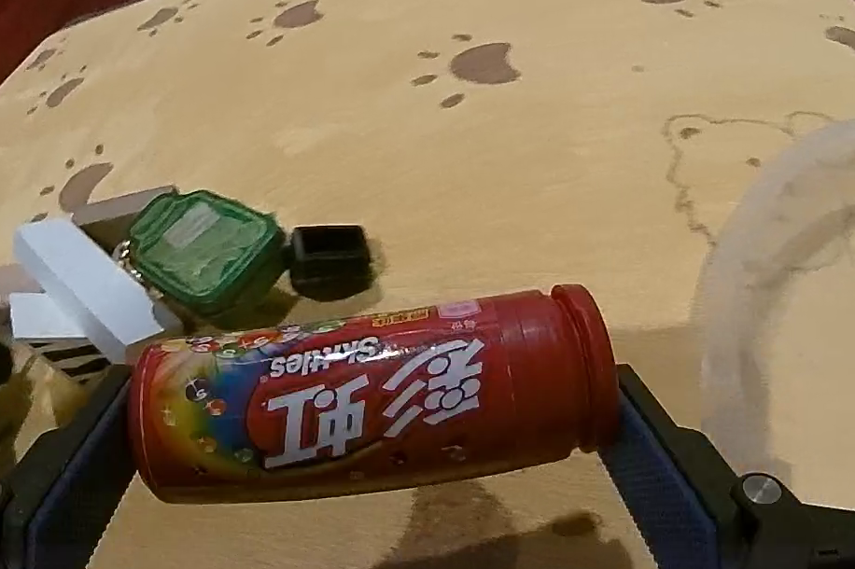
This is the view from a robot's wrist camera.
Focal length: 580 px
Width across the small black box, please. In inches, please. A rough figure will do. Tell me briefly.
1 inch or so.
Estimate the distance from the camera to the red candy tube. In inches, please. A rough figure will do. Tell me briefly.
4 inches or so.
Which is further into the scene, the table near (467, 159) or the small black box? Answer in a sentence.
That would be the table.
